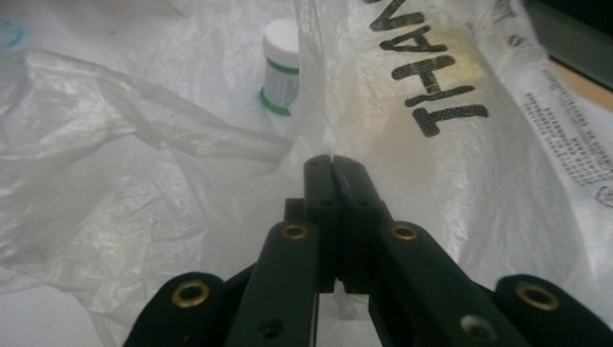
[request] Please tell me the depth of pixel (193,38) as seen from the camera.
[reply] around 27.1 centimeters
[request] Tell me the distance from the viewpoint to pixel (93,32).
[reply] around 25.4 centimeters
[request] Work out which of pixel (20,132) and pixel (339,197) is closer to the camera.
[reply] pixel (339,197)
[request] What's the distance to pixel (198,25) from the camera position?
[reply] around 28.4 centimeters
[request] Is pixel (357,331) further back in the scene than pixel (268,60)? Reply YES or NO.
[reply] NO
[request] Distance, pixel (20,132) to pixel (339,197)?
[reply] around 20.1 centimeters
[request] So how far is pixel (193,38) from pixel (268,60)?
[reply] around 10.4 centimeters
